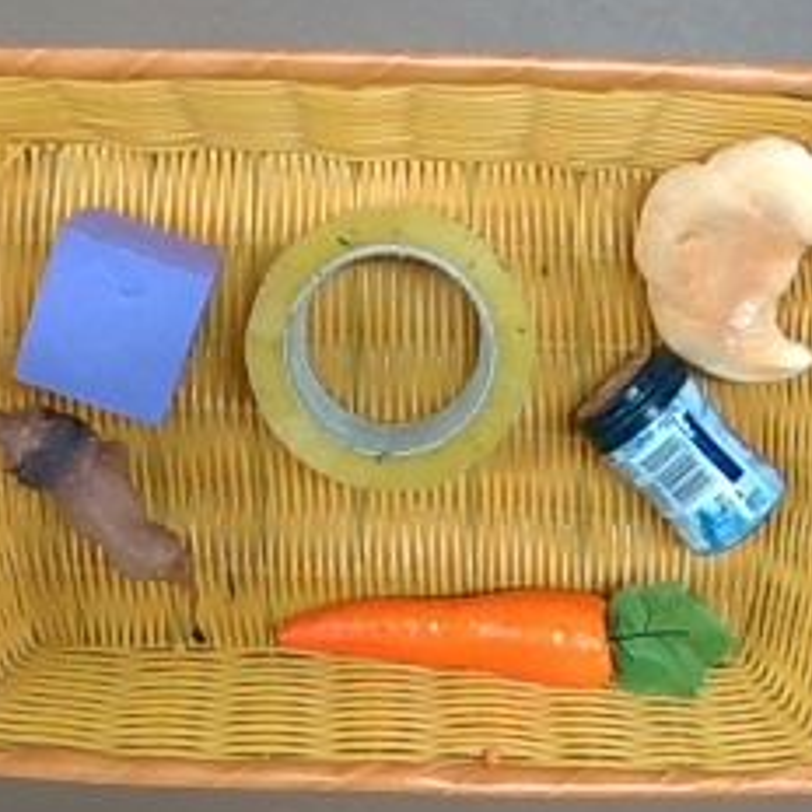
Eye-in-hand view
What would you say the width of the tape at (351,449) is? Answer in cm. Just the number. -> 11.0
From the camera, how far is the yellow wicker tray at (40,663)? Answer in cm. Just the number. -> 58.8
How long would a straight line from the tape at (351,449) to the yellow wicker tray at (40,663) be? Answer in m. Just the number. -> 0.174
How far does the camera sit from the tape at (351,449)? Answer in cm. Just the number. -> 53.5
